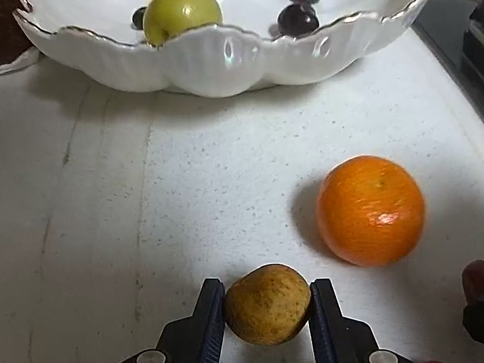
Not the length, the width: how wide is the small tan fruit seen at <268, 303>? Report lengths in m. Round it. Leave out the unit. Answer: 0.03
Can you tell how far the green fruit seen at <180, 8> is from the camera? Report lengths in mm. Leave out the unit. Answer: 195
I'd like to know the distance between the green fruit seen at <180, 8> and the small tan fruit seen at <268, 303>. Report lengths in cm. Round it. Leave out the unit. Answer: 17
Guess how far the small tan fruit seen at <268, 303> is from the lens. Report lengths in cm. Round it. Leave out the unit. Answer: 11
